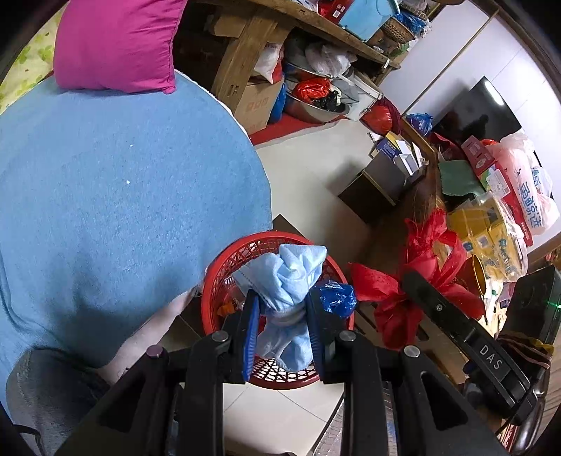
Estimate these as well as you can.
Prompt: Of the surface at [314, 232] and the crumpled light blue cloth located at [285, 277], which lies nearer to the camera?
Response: crumpled light blue cloth located at [285, 277]

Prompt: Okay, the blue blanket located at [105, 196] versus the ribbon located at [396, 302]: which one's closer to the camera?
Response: ribbon

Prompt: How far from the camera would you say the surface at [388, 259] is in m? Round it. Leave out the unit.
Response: 0.53

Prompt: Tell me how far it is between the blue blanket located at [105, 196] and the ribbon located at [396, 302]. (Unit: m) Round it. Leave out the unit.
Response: 0.32

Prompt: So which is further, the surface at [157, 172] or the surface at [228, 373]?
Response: surface at [157, 172]

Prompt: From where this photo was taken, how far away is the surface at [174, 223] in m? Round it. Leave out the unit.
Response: 0.23

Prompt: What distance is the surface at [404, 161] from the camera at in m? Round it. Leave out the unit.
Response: 1.38

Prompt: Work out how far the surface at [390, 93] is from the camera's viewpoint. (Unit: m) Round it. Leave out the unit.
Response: 1.56

